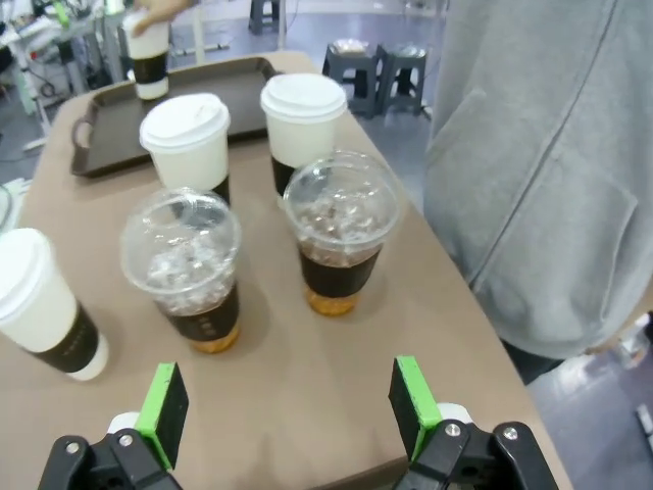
[INFO] nearer of the spot at pixel (85, 424) and the spot at pixel (590, 75): spot at pixel (590, 75)
[INFO] dist the spot at pixel (417, 126) to the spot at pixel (590, 75) (centimeters): 214
[INFO] distance from camera to the spot at pixel (417, 126) (centimeters): 223
[INFO] measured depth of the spot at pixel (364, 192) (centimeters): 27
[INFO] true distance the spot at pixel (549, 281) to the spot at pixel (91, 396) (centimeters): 51
[INFO] the spot at pixel (85, 424) / the spot at pixel (364, 192) distance (centimeters): 35
